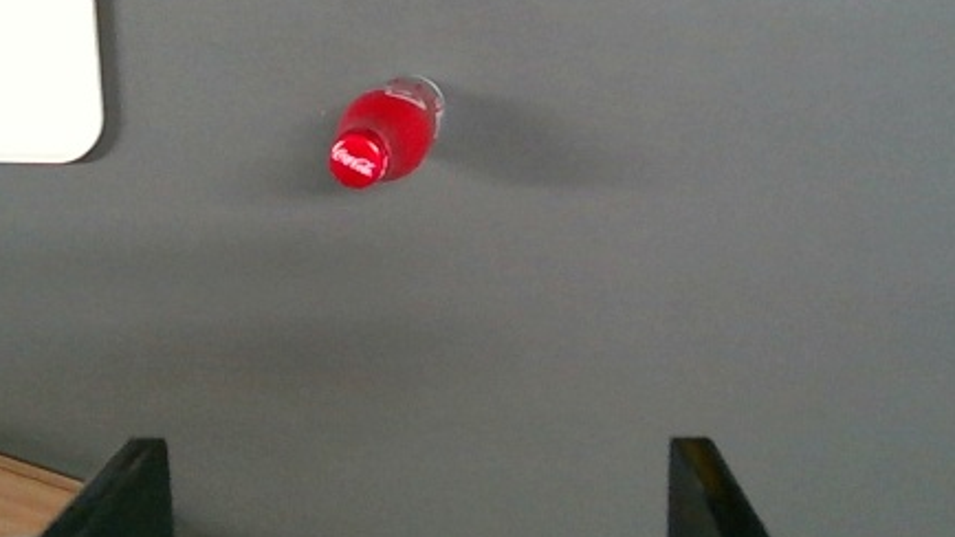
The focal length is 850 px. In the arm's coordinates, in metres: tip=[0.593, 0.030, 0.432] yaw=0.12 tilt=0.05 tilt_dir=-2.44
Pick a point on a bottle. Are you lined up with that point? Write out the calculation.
Bottle: pixel (388, 128)
Spot straight below the gripper: (481, 138)
Gap right in the image: about -0.042 m
Gap up in the image: about 0.026 m
Image right, in the arm's axes = (cos(yaw), sin(yaw)) = (cos(0.12), sin(0.12)) = (0.993, 0.120)
Image up, in the arm's axes = (-sin(yaw), cos(yaw)) = (-0.120, 0.993)
Move = gap right * image right + gap up * image up = -0.042 * (0.993, 0.120) + 0.026 * (-0.120, 0.993) = (-0.045, 0.021) m
Goal = tip + move = (0.593, 0.030) + (-0.045, 0.021) = (0.548, 0.051) m
Length of the move = sqrt((-0.045)^2 + 0.021^2) = 0.050 m
Lined up (within 0.02 m)? 0.050 >= 0.02, so no
